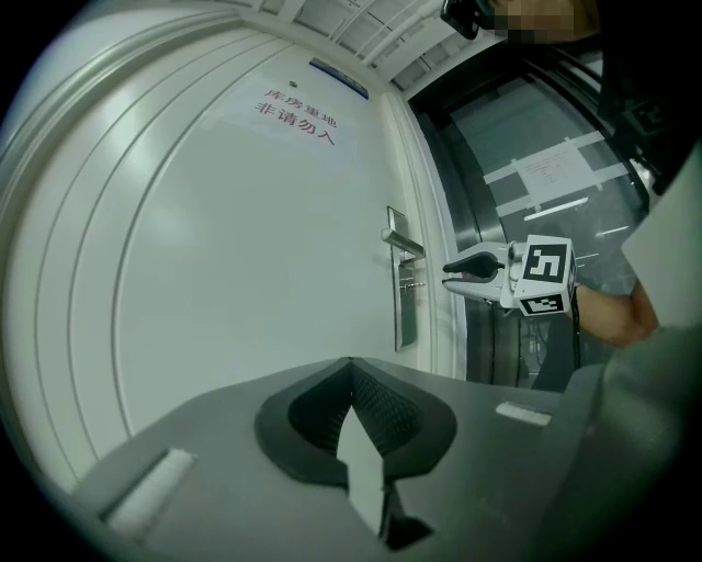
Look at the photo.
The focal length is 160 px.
### Give me the depth of point 441,301. Reply in plain English.
It's about 38.7 centimeters away.

### Give me the depth of point 275,253. Reply in plain English.
It's about 21.3 centimeters away.

### Give me the depth of point 237,167. Reply in plain English.
It's about 18.9 centimeters away.

### Give me the depth of point 403,270. Reply in plain English.
It's about 35.7 centimeters away.

### Give me the depth of point 409,285. Reply in plain English.
It's about 36.4 centimeters away.

